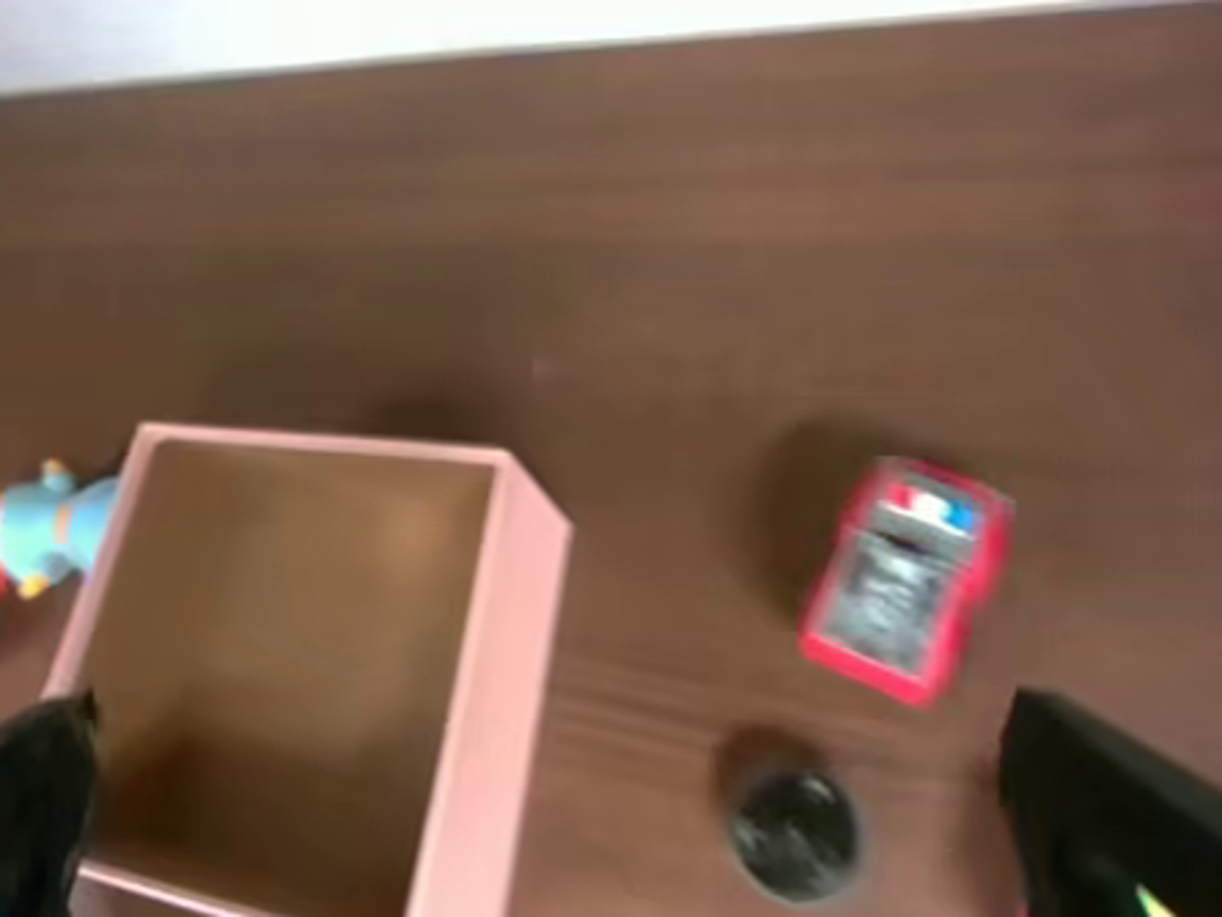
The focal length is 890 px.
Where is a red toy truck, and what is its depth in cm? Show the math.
Location: (902, 588)
Edge pixels: (861, 679), (952, 473)
Apparent span = √((952 − 861)² + (679 − 473)²) = 225 px
Actual span ≈ 8.5 cm
Distance = focal length × actual span ÷ apparent span = 890 × 8.5 ÷ 225 = 33.6 cm
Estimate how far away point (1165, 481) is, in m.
0.37
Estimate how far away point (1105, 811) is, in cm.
7.7
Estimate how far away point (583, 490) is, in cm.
44.8
